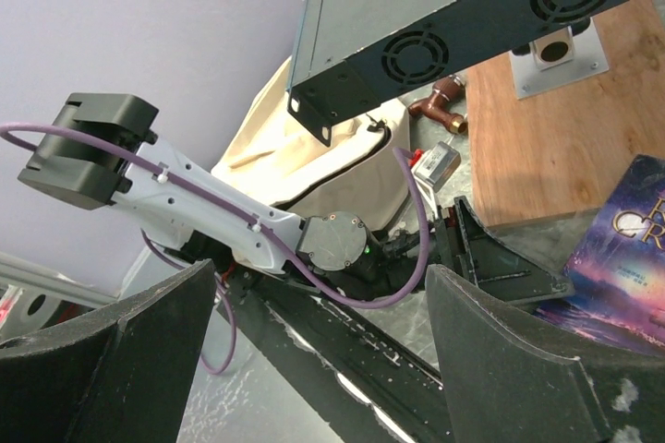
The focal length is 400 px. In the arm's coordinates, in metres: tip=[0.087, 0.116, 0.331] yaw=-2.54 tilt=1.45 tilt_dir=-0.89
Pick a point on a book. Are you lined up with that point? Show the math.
Book: pixel (641, 269)
Going straight down, the gripper lands at: (526, 388)
Error right in the image ≈ 0.119 m
Error up in the image ≈ 0.082 m
Image right, in the arm's axes = (cos(yaw), sin(yaw)) = (cos(-2.54), sin(-2.54)) = (-0.824, -0.566)
Image up, in the arm's axes = (-sin(yaw), cos(yaw)) = (0.566, -0.824)
Move = error right × image right + error up × image up = 0.119 × (-0.824, -0.566) + 0.082 × (0.566, -0.824) = (-0.052, -0.135) m
Target = tip + move = (0.087, 0.116) + (-0.052, -0.135) = (0.035, -0.019) m
Distance to move = √((-0.052)² + (-0.135)²) = 0.145 m
Lined up (within 0.02 m)? 0.145 ≥ 0.02, so no
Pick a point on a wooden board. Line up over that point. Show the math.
Wooden board: pixel (556, 142)
Going straight down, the gripper lands at: (526, 388)
Error right in the image ≈ 0.095 m
Error up in the image ≈ 0.251 m
Image right, in the arm's axes = (cos(yaw), sin(yaw)) = (cos(-2.54), sin(-2.54)) = (-0.824, -0.566)
Image up, in the arm's axes = (-sin(yaw), cos(yaw)) = (0.566, -0.824)
Move = error right × image right + error up × image up = 0.095 × (-0.824, -0.566) + 0.251 × (0.566, -0.824) = (0.064, -0.261) m
Target = tip + move = (0.087, 0.116) + (0.064, -0.261) = (0.151, -0.145) m
Distance to move = √(0.064² + (-0.261)²) = 0.269 m
Lined up to begin with (within 0.02 m)? 0.269 ≥ 0.02, so no
